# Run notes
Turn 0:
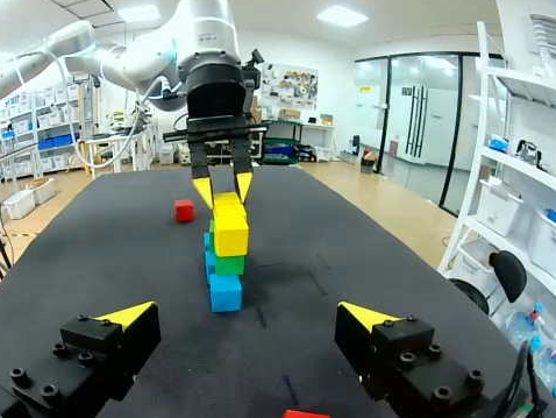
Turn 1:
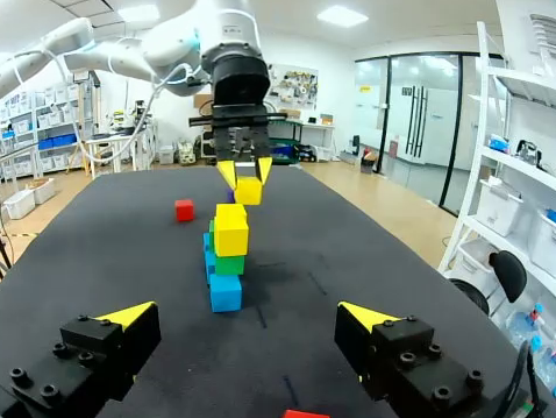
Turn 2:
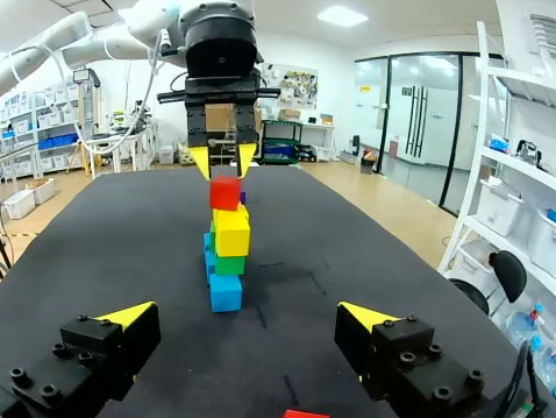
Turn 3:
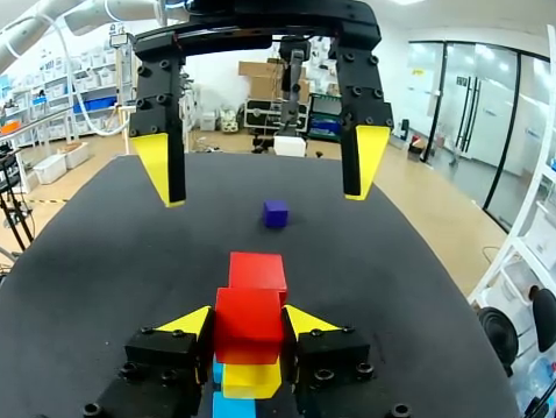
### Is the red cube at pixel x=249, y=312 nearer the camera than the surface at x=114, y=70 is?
Yes

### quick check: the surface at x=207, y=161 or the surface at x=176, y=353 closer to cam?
The surface at x=176, y=353

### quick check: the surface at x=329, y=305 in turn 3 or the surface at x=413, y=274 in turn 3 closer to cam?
The surface at x=329, y=305 in turn 3

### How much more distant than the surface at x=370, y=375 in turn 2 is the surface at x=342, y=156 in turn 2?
194.1 in

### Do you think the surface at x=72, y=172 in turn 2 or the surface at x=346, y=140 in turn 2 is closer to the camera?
The surface at x=72, y=172 in turn 2

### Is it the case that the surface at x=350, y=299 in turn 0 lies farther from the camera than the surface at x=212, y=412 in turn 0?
Yes

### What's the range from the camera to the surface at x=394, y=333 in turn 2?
2.5 in

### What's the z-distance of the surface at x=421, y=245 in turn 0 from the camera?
77.8 in

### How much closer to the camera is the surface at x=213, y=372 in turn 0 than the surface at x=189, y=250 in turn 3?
5.3 in

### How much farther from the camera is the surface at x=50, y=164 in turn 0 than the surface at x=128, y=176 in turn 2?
94.7 in

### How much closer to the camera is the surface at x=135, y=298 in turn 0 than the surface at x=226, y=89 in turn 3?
139.1 in

